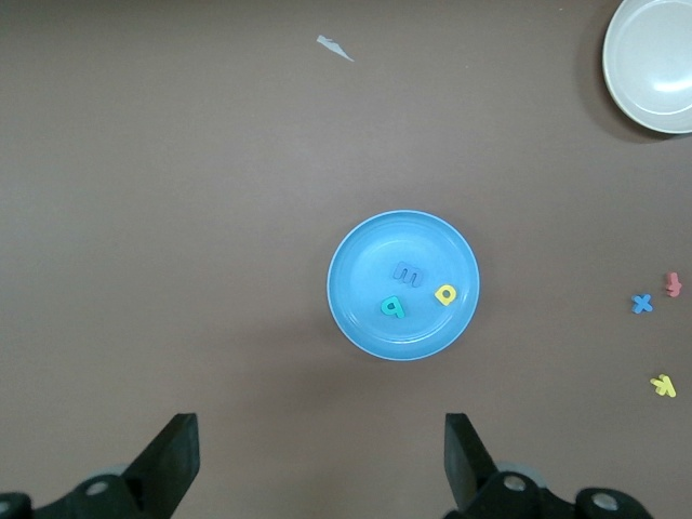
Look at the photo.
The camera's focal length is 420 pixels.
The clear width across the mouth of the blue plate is 0.18 meters.
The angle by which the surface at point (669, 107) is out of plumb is 84°.
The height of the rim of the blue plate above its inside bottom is 0.02 meters.
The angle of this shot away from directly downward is 5°.
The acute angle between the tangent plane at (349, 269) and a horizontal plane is 22°.
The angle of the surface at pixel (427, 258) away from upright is 88°.
